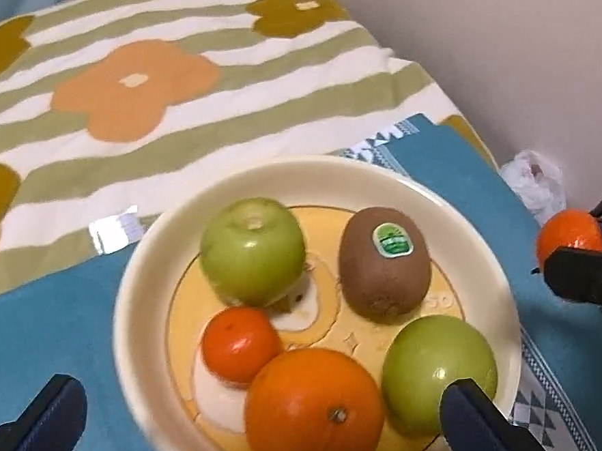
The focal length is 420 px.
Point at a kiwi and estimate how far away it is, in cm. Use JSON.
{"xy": [383, 262], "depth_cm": 19.7}
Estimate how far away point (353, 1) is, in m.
0.96
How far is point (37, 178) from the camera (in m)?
0.53
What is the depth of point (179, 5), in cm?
79.9
